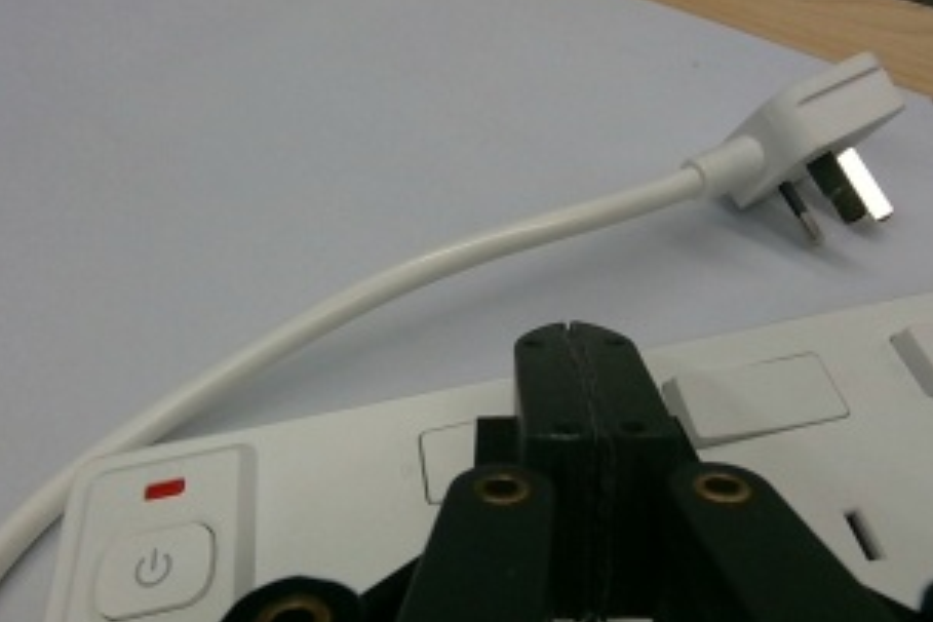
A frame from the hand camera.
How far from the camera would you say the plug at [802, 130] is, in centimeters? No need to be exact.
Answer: That's 15 centimeters.
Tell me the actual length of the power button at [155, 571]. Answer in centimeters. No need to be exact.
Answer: I'd say 2 centimeters.
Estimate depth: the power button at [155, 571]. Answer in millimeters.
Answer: Its depth is about 103 millimeters.
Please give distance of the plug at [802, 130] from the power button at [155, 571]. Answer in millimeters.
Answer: Just about 154 millimeters.
